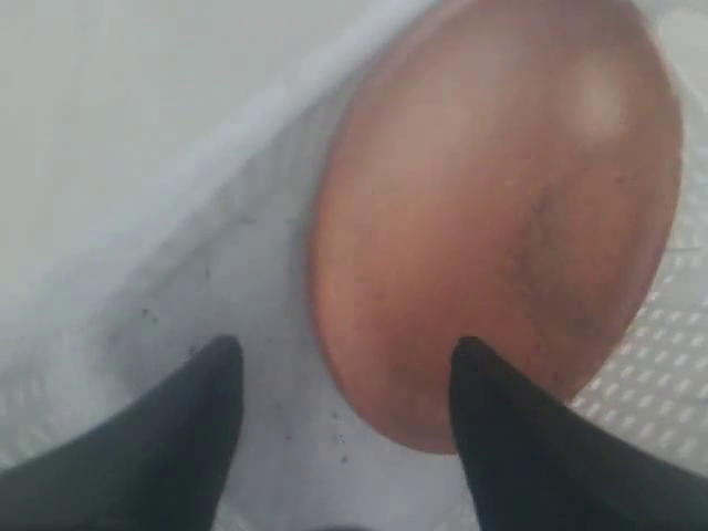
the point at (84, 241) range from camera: 0.17 metres.
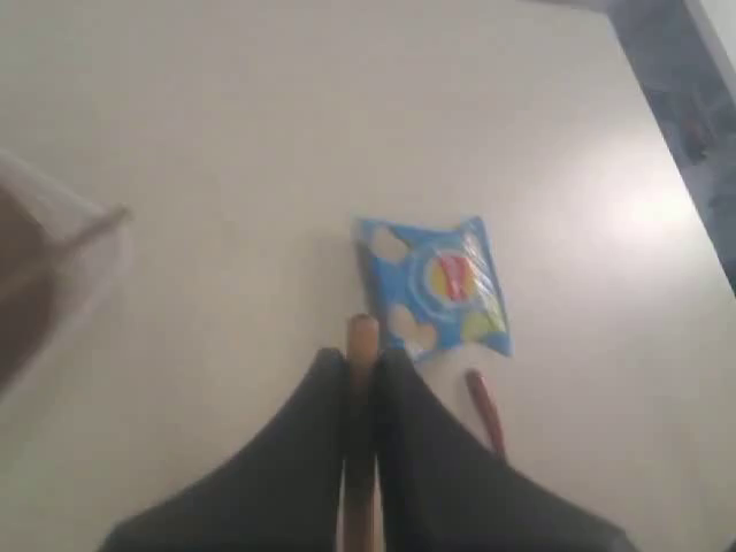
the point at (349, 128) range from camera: 0.51 metres.
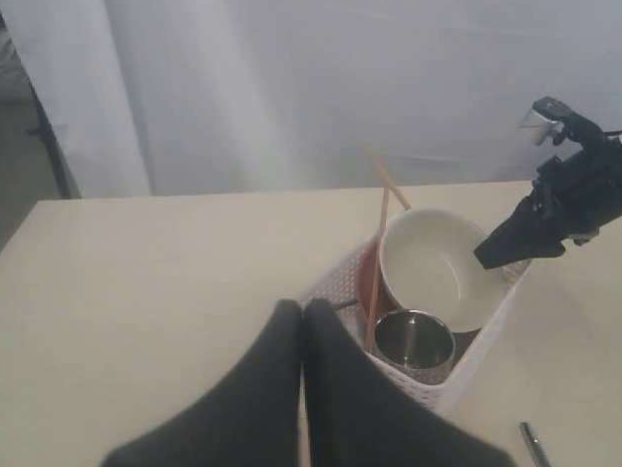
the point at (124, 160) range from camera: 0.93 metres.
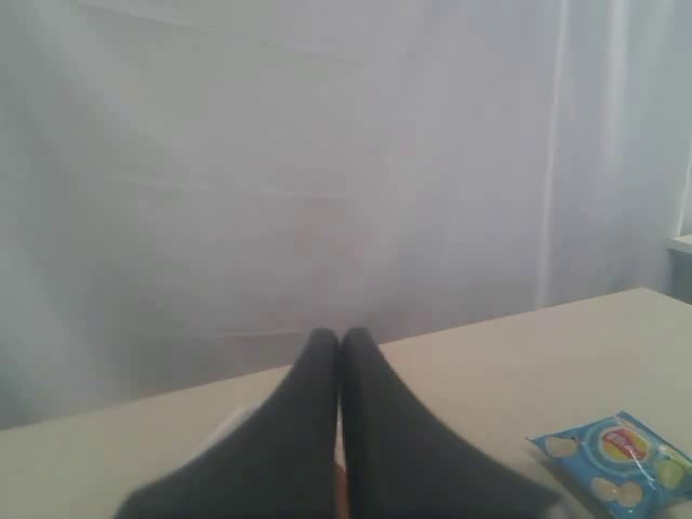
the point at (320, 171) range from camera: 0.96 metres.
